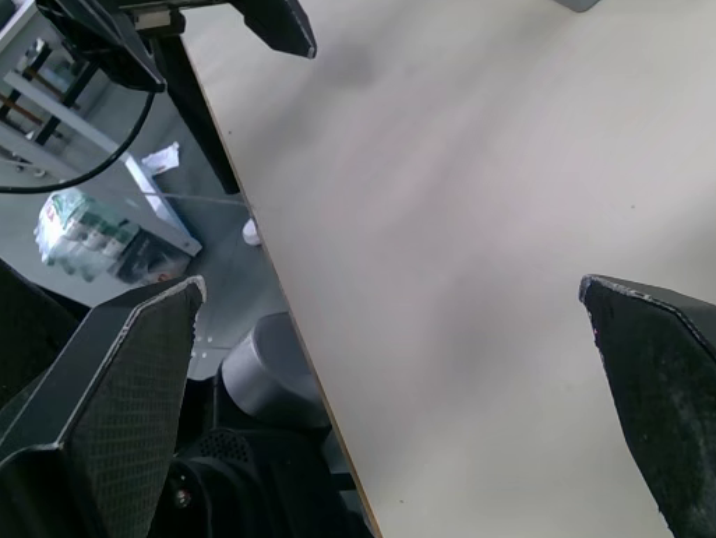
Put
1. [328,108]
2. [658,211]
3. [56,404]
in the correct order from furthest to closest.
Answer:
[328,108] → [658,211] → [56,404]

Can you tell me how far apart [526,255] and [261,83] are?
231 millimetres

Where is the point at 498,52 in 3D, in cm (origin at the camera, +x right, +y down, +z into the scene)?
(6.3, -9.7, 24.6)

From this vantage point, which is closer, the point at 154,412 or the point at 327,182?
the point at 154,412

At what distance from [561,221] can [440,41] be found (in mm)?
129

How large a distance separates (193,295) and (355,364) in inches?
4.98

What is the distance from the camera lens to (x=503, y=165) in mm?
216

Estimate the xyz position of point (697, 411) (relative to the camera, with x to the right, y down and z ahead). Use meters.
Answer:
(0.044, 0.018, 0.071)

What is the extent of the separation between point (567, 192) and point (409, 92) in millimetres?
105

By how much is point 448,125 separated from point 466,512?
0.514ft

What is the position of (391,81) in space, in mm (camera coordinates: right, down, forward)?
(17, -95, 279)

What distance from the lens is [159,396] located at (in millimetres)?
82

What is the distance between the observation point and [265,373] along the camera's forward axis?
16.13 inches

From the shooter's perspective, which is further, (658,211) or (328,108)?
(328,108)

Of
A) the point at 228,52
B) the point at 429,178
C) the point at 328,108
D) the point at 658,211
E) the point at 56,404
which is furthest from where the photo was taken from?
the point at 228,52

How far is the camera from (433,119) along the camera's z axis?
0.250m

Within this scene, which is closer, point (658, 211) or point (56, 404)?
point (56, 404)

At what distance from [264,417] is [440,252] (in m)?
0.251

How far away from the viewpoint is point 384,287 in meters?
0.226

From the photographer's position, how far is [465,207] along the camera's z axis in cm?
21.8

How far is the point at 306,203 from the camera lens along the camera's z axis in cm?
27.7

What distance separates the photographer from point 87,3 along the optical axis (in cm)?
24.4

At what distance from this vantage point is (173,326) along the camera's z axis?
0.294 ft
